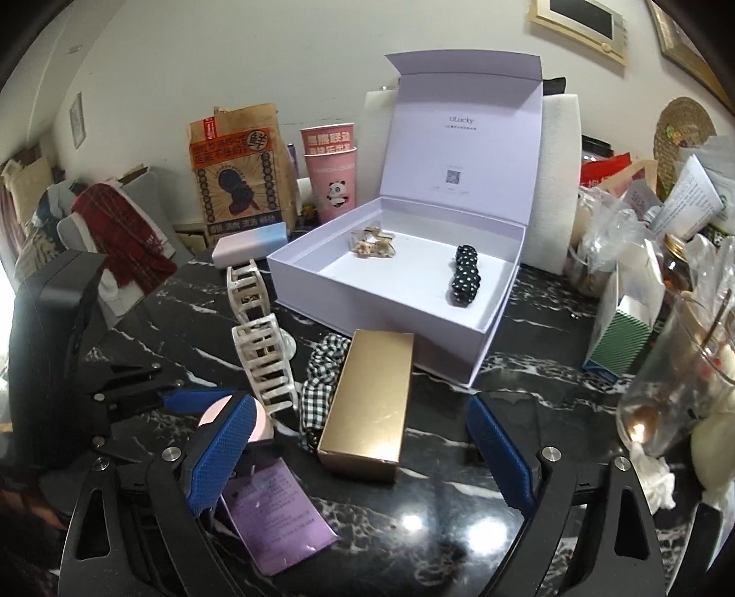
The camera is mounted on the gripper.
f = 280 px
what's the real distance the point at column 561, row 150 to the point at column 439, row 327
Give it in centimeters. The distance separating the point at column 561, row 150 and the point at column 439, row 327 is roughly 29.3 centimeters.
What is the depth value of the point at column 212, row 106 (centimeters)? The distance between the lens and the point at column 212, row 106 is 62.5 centimeters.
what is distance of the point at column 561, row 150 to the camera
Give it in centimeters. The point at column 561, row 150 is at a depth of 24.4 centimeters.
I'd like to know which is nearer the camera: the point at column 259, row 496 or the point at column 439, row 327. The point at column 259, row 496 and the point at column 439, row 327 differ in depth, and the closer of them is the point at column 259, row 496.
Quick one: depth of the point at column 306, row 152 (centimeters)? Relative to the camera, the point at column 306, row 152 sits at a depth of 38.8 centimeters.
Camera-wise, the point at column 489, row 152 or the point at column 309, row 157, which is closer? Between the point at column 489, row 152 and the point at column 309, row 157, the one closer to the camera is the point at column 489, row 152.
